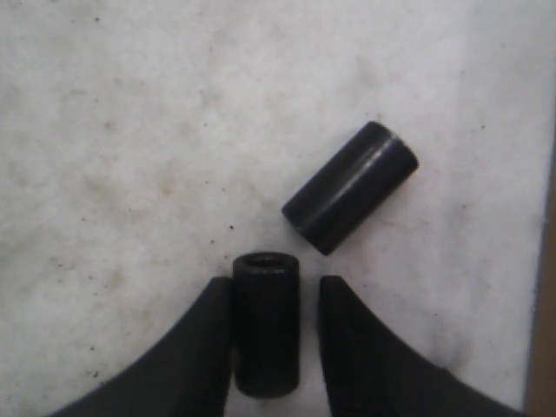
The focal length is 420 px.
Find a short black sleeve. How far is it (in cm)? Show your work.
Position in the image: (265, 330)
Opposite edges: (265, 252), (265, 398)
Apparent size = 398 - 252 = 146 px
Real size: about 3.7 cm
Depth = focal length * real size / apparent size = 420 * 3.7 / 146 = 10.6 cm
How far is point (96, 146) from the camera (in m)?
0.117
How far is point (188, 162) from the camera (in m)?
0.120
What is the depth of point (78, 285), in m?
0.121
